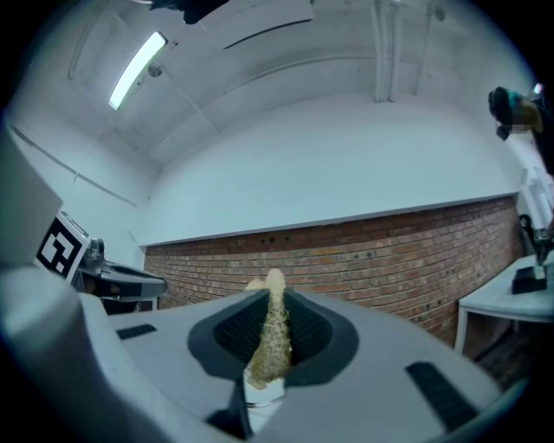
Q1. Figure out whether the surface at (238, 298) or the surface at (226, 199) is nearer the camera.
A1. the surface at (238, 298)

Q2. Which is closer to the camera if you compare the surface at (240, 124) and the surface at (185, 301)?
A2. the surface at (185, 301)

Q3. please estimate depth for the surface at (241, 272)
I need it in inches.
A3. 37.5 inches

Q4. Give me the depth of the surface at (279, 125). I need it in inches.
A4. 46.9 inches

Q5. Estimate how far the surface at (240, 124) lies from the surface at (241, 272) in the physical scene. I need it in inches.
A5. 71.4 inches

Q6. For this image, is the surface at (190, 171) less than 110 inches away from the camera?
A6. yes

